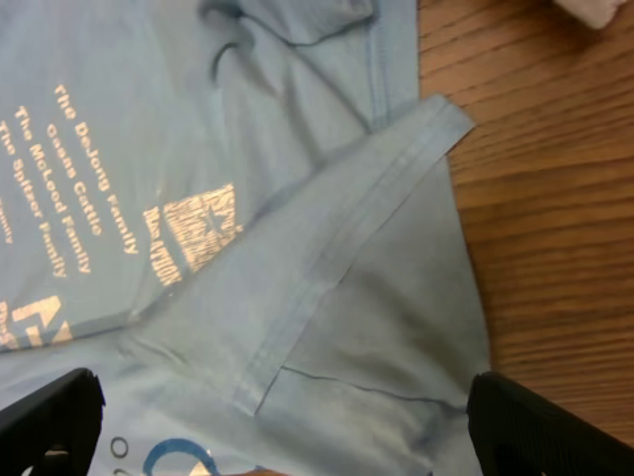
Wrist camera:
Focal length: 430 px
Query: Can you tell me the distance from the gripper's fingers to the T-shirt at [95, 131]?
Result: My estimate: 8.9 inches.
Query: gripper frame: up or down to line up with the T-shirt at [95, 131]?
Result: It's up in the gripper's frame.
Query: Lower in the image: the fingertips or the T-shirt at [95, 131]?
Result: In the image, the fingertips appear lower than the T-shirt at [95, 131].
